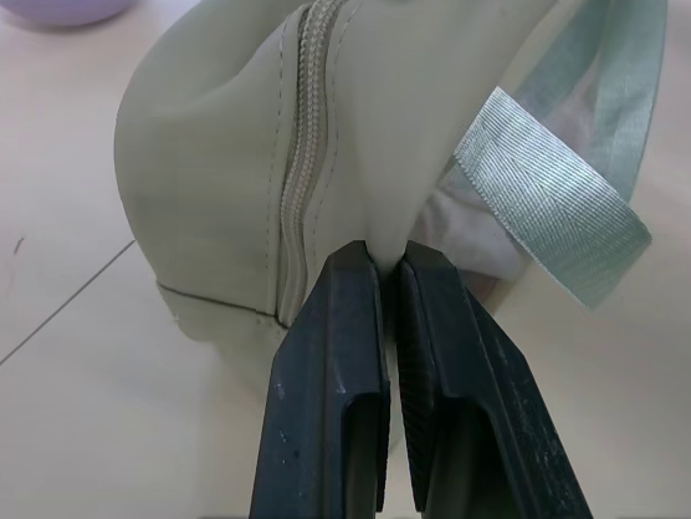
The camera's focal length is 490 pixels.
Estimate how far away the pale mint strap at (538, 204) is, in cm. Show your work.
Actual span ~ 2.1 cm
Edges: (510, 233), (582, 161)
Span in the image = sqrt((582 - 510)**2 + (233 - 161)**2) = 102 px
Distance from the camera = focal length * actual span / span in the image = 490 * 2.1 / 102 = 10.1 cm
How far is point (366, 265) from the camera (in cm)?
8.2
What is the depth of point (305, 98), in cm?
10.1
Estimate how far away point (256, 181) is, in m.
0.113
